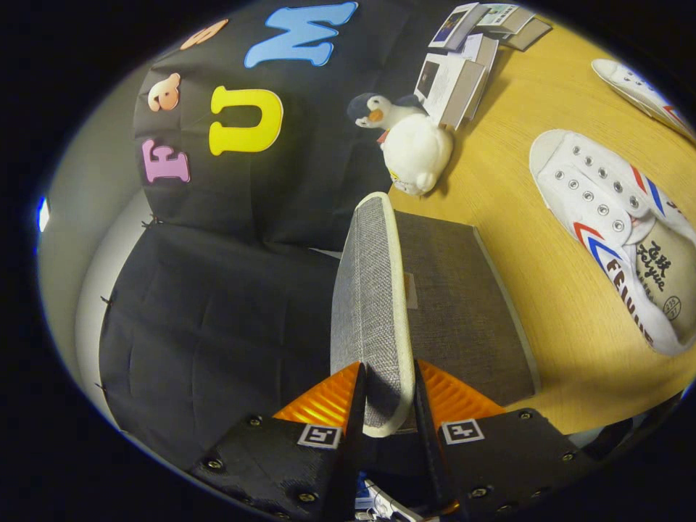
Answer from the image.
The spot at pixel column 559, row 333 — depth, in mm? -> 159mm.
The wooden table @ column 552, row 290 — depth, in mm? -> 178mm.
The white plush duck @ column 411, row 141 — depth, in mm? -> 374mm.
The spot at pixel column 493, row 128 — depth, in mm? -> 265mm.
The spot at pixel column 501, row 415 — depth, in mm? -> 56mm.
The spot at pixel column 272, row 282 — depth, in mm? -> 998mm.
